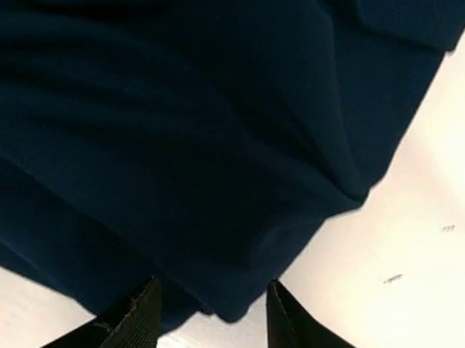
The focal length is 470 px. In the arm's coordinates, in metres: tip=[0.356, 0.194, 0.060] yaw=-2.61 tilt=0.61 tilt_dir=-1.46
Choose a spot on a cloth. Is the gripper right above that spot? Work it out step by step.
Cloth: pixel (104, 118)
Spot straight below the gripper: (200, 267)
Offset right in the picture ≈ -0.028 m
Offset up in the picture ≈ 0.053 m
Picture right, in the arm's axes = (cos(yaw), sin(yaw)) = (cos(-2.61), sin(-2.61)) = (-0.862, -0.507)
Picture up, in the arm's axes = (-sin(yaw), cos(yaw)) = (0.507, -0.862)
Move = offset right × picture right + offset up × picture up = -0.028 × (-0.862, -0.507) + 0.053 × (0.507, -0.862) = (0.051, -0.031) m
Target = tip + move = (0.356, 0.194) + (0.051, -0.031) = (0.407, 0.163) m
Distance to move = √(0.051² + (-0.031)²) = 0.060 m
Lined up (within 0.02 m)? 0.060 ≥ 0.02, so no
